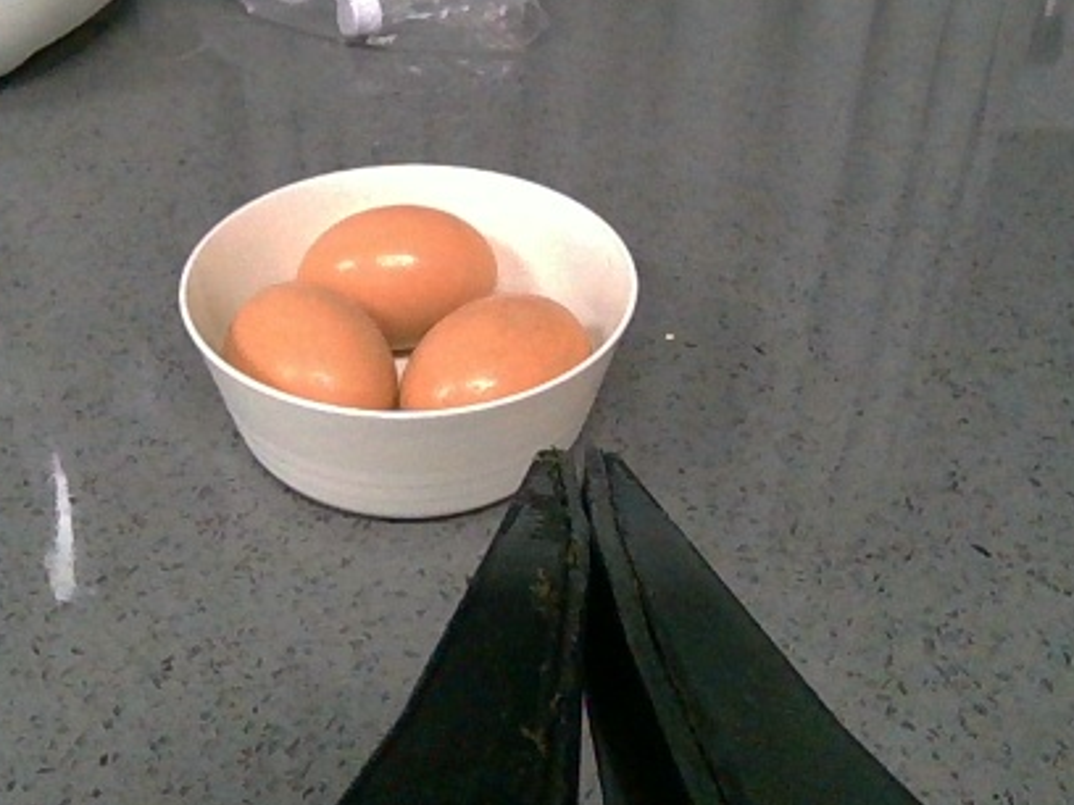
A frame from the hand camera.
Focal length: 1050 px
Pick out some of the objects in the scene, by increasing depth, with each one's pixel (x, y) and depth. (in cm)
1. white bowl: [472, 459], 24.1 cm
2. brown egg: [498, 345], 25.3 cm
3. brown egg: [304, 340], 25.6 cm
4. brown egg: [406, 267], 28.9 cm

